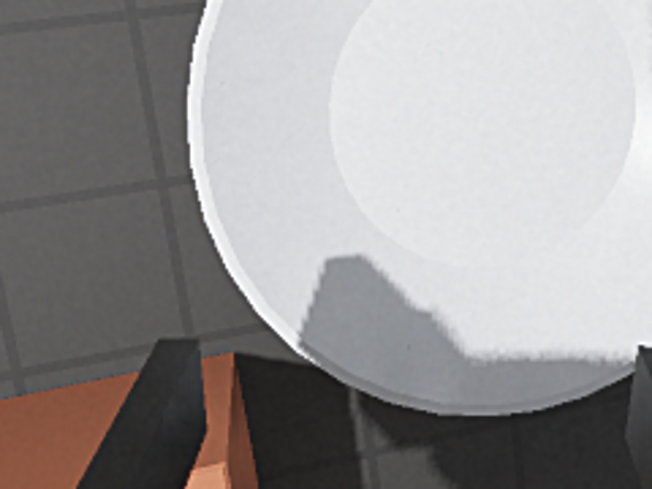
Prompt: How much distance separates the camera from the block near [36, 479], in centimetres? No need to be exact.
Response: 18 centimetres

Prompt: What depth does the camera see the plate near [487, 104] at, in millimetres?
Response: 215 millimetres

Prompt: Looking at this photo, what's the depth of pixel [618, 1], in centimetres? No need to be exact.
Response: 21 centimetres

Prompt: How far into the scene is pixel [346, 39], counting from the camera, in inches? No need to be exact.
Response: 8 inches

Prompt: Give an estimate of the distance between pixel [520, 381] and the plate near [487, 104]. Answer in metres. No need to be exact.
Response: 0.08 metres

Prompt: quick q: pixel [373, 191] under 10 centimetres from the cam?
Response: no

